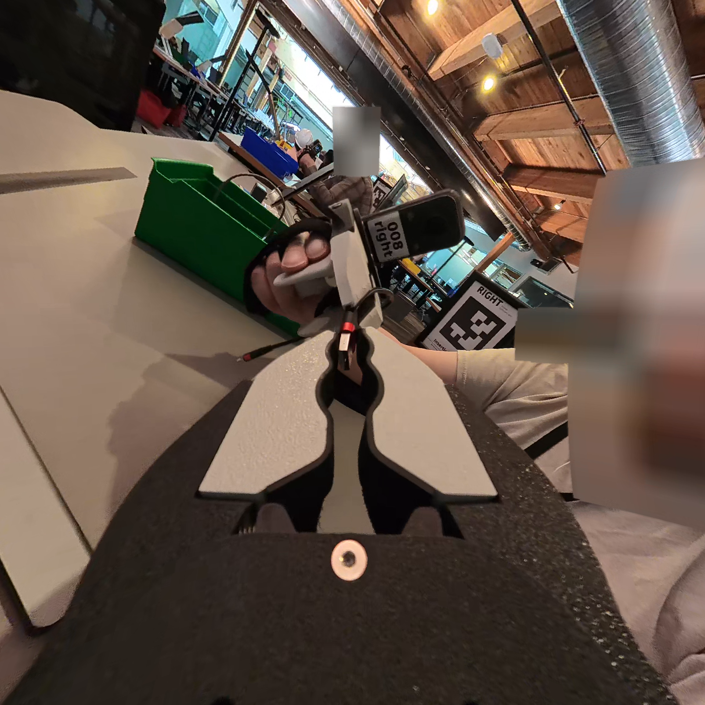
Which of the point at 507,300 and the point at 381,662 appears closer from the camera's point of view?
the point at 381,662

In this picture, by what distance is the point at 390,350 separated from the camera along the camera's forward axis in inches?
4.35

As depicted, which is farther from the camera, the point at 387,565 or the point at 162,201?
the point at 162,201

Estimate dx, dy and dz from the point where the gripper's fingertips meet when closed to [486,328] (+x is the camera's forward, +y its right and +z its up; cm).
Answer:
(74.0, 40.2, 6.5)

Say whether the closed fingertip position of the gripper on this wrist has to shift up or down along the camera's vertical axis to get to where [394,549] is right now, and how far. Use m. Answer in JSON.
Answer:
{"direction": "down", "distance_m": 0.042}

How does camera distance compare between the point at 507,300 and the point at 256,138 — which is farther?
the point at 256,138

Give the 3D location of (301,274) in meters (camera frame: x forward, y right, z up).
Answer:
(0.177, -0.031, 0.047)

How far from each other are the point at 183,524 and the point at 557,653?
0.209 feet

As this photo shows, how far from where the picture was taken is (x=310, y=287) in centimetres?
22.9

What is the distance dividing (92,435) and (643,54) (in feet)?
10.481

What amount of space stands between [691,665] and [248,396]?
40.8 centimetres

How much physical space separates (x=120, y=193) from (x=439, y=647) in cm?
62.0

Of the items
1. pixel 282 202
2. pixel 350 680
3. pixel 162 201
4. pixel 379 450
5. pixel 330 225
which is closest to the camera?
pixel 350 680

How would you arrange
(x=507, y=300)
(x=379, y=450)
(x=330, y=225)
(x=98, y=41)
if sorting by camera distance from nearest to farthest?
(x=379, y=450), (x=330, y=225), (x=507, y=300), (x=98, y=41)

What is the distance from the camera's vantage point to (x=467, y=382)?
1.566 ft

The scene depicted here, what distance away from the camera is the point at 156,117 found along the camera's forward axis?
3492mm

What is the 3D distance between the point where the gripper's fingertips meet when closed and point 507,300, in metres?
0.855

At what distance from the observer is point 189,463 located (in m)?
0.069

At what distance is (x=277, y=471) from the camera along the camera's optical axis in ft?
0.221

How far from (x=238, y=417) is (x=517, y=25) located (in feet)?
14.917

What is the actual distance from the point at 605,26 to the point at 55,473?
3116 millimetres

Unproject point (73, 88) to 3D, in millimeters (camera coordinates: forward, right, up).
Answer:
(1054, -994, 940)

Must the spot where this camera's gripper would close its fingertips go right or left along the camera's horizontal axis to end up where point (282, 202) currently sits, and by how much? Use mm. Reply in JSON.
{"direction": "left", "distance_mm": 179}

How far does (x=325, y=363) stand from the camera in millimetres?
104

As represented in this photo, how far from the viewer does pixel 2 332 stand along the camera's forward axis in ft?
0.664

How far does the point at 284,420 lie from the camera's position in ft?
0.264

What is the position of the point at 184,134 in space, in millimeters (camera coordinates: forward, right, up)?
(4218, -2401, 3113)
